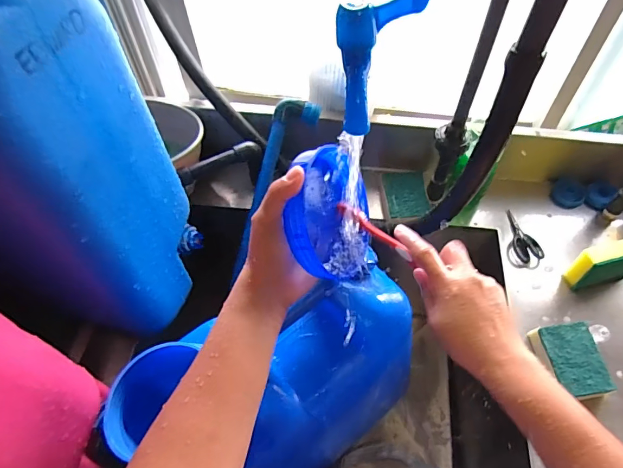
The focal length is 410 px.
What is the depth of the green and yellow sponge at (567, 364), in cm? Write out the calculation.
Opposite edges: (554, 324), (587, 399)
Physical size ~ 11.1 cm
Size in the image = sqrt((587 - 554)**2 + (399 - 324)**2) = 82 px
Distance from the camera = focal length * physical size / size in the image = 410 * 11.1 / 82 = 55.5 cm
